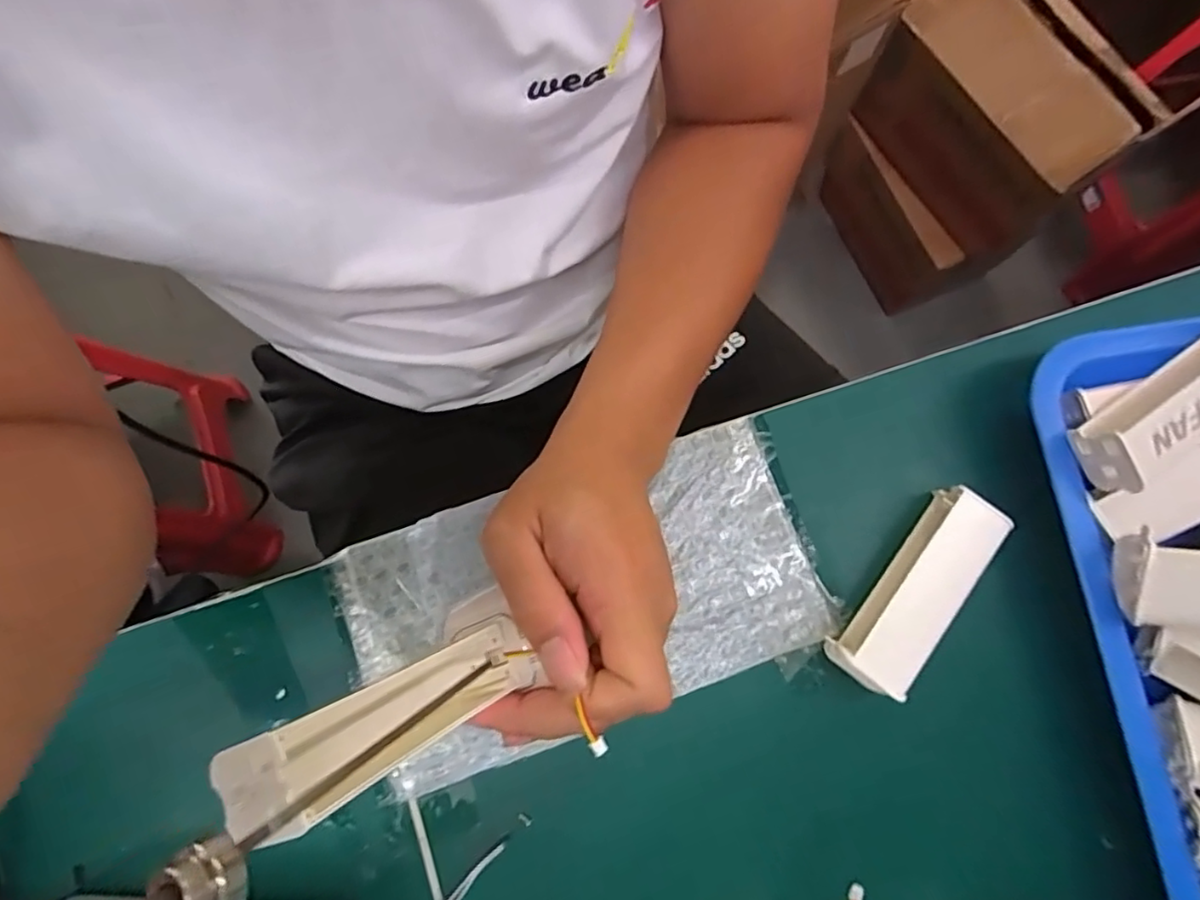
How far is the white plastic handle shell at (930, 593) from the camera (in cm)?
29.7
